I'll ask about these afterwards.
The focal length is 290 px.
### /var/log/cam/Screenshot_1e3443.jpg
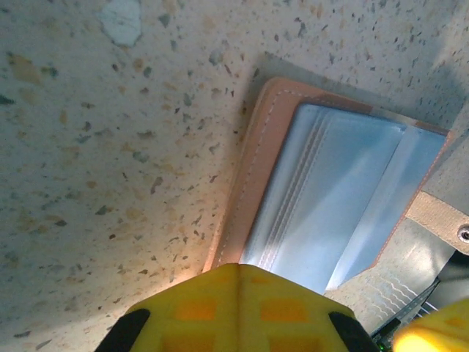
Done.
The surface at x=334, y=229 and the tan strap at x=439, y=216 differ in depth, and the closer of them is the surface at x=334, y=229.
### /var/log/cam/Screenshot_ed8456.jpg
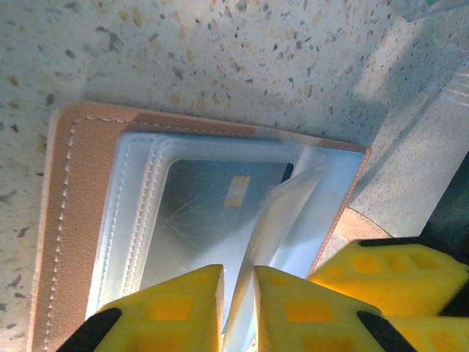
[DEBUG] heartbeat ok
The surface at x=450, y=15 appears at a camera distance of 17.4 cm.
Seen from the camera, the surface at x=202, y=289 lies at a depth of 7.3 cm.
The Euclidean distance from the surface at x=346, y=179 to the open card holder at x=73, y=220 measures 13.5 cm.
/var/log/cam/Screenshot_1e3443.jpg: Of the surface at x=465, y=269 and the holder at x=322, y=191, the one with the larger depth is the surface at x=465, y=269.
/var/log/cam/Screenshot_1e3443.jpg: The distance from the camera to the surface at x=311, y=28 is 7.8 cm.
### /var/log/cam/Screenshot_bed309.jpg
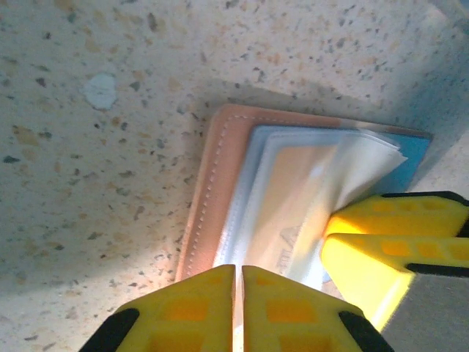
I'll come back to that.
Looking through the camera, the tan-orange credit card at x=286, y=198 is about 11.6 cm away.
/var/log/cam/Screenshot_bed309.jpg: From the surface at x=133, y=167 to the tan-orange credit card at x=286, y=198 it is 6.2 cm.
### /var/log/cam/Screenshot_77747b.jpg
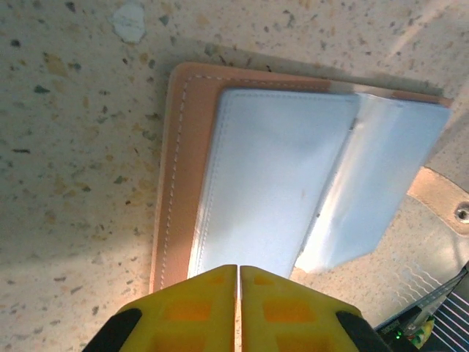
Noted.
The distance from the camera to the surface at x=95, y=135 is 7.2 cm.
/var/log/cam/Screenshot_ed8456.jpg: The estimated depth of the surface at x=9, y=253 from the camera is 6.5 cm.
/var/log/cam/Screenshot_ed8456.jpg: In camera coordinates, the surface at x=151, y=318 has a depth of 6.4 cm.
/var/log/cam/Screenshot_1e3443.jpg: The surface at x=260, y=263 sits 10.0 cm from the camera.
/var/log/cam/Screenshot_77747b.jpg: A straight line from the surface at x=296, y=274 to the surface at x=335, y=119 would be 10.6 cm long.
